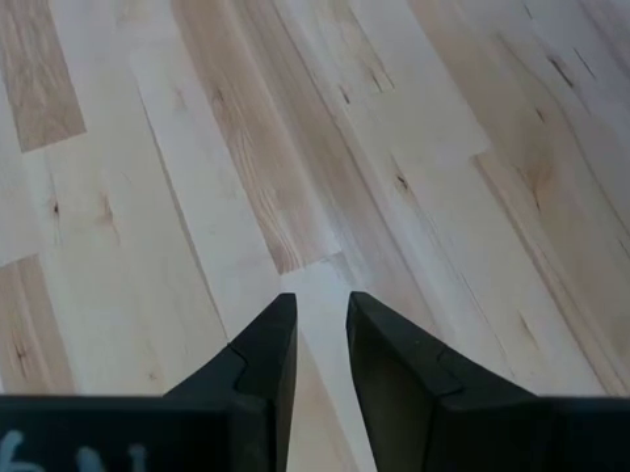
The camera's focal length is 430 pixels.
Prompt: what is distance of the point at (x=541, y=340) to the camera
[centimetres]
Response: 27.1 centimetres.

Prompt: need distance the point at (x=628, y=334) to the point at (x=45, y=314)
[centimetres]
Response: 36.2 centimetres.

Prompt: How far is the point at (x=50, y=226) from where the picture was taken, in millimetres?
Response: 267 millimetres.

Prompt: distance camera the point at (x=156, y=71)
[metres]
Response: 0.307 metres.

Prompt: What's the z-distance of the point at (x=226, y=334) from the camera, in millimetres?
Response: 256 millimetres.

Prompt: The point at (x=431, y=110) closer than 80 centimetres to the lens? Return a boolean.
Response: True

